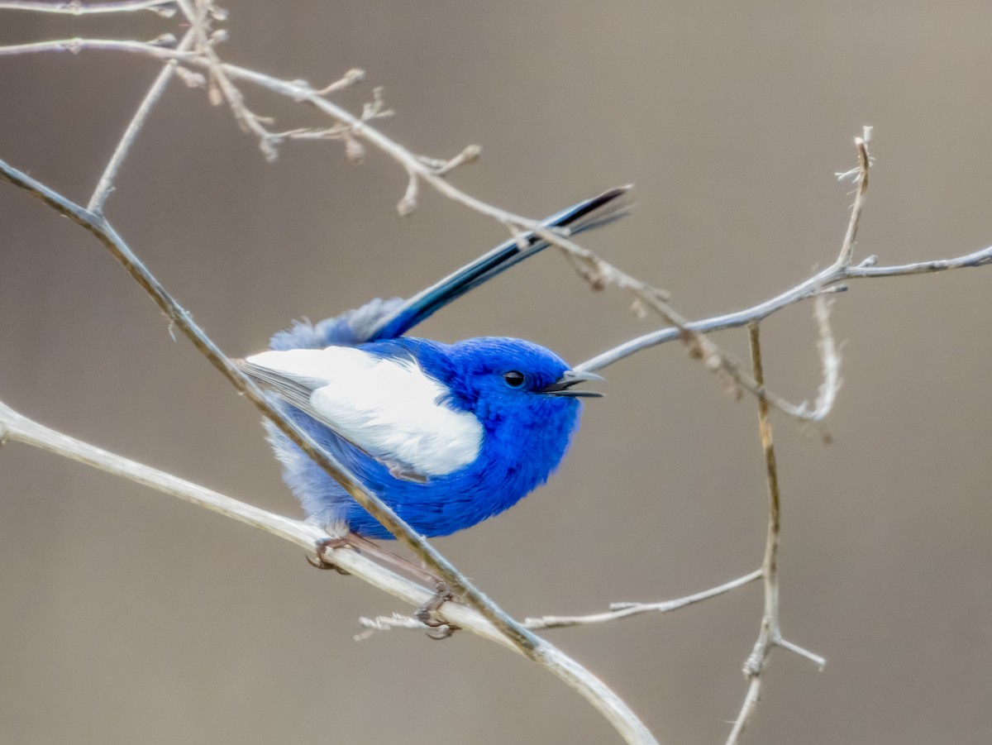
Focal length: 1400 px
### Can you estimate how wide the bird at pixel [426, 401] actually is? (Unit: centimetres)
4.0

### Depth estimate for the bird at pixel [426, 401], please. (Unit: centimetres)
23.5

